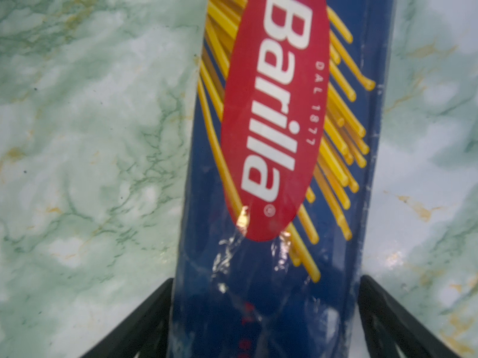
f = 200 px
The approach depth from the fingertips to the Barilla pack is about 1.3 cm.
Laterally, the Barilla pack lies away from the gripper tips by 1.0 cm to the right.
